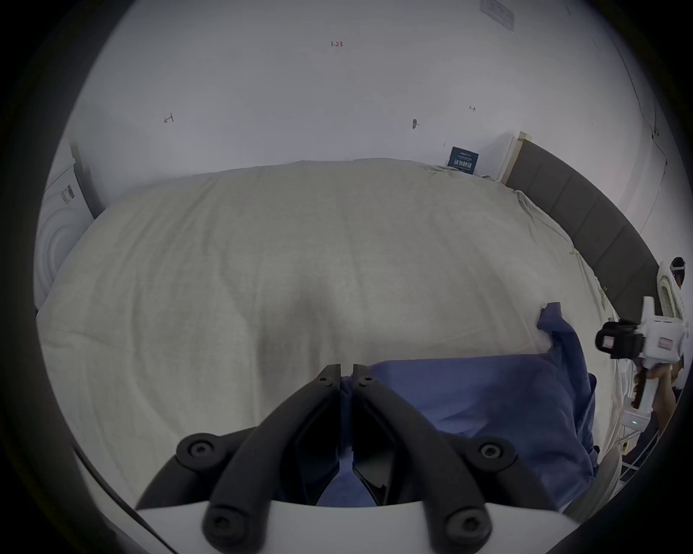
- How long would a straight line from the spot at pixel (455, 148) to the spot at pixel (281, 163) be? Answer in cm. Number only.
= 77.5
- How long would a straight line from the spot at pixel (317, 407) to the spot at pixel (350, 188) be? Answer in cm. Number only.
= 52.2
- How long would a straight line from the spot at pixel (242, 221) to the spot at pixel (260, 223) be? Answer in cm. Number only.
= 4.5
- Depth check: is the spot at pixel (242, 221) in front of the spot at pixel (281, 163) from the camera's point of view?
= Yes
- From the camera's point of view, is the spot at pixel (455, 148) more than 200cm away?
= No
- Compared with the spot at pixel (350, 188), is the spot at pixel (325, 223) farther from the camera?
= No
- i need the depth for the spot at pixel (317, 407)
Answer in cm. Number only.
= 7.0
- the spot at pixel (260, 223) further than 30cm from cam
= Yes
